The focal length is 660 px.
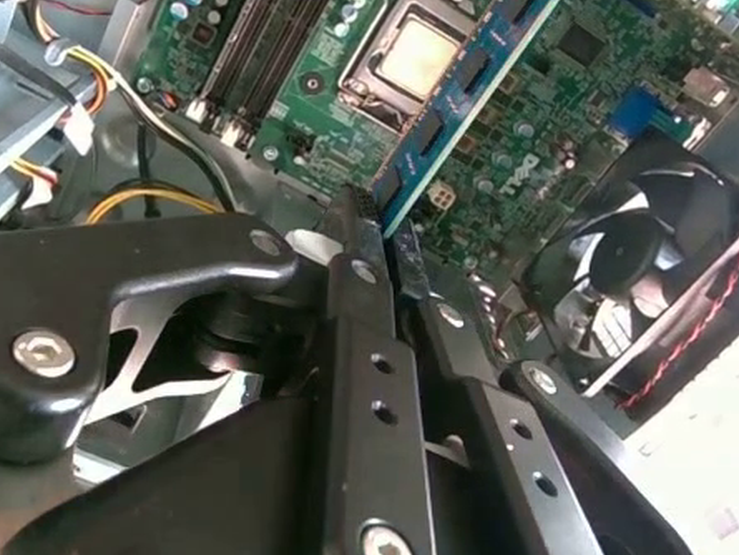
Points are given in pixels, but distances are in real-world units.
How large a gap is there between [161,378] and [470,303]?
2.64 inches

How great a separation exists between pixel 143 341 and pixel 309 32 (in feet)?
0.825

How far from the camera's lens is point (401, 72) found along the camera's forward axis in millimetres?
325

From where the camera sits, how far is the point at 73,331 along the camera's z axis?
0.251 feet

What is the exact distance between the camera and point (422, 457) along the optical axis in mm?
82

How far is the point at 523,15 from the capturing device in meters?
0.143

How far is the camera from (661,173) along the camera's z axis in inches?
11.31

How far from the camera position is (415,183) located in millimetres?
155

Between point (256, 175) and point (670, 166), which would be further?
point (256, 175)

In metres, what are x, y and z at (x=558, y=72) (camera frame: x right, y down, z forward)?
(0.094, -0.103, 0.337)

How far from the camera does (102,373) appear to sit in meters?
0.075

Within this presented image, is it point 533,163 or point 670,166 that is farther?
point 533,163

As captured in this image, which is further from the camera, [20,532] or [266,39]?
[266,39]

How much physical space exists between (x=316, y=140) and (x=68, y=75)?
0.126 meters

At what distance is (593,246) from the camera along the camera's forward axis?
30.6 cm

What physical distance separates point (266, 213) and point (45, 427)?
0.304 meters

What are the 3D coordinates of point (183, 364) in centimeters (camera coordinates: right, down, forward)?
(-3.1, 1.5, 10.8)
